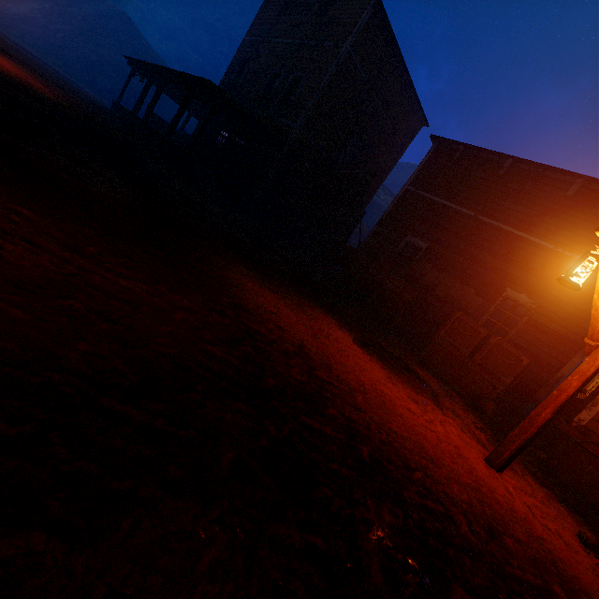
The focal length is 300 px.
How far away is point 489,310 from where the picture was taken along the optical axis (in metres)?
9.69

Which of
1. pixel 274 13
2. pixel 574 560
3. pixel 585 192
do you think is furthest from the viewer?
pixel 274 13

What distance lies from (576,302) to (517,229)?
279cm

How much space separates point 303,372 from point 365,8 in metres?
17.5

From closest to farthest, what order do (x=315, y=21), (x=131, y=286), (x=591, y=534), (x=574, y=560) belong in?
1. (x=131, y=286)
2. (x=574, y=560)
3. (x=591, y=534)
4. (x=315, y=21)

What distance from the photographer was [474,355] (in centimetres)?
791

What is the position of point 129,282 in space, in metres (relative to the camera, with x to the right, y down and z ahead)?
(-1.47, -0.15, 2.60)

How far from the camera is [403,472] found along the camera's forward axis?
105 inches

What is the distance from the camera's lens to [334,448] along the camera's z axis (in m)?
2.32

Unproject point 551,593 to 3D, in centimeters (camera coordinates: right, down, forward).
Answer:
(203, 237, 242)

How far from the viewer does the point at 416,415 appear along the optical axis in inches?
170

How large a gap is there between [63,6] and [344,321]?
6704cm

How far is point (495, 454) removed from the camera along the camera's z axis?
13.9 ft

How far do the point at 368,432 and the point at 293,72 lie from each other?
1826 cm

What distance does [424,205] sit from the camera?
11.8 meters

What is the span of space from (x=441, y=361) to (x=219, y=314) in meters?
7.21

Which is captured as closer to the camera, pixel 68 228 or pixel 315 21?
pixel 68 228

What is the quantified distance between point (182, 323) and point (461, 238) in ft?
35.9

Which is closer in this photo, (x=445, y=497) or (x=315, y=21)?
(x=445, y=497)

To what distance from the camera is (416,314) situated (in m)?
11.0

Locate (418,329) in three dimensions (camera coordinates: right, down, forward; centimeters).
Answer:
(439, 112, 1102)

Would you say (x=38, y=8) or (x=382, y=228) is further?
(x=38, y=8)

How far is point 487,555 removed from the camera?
2303 mm
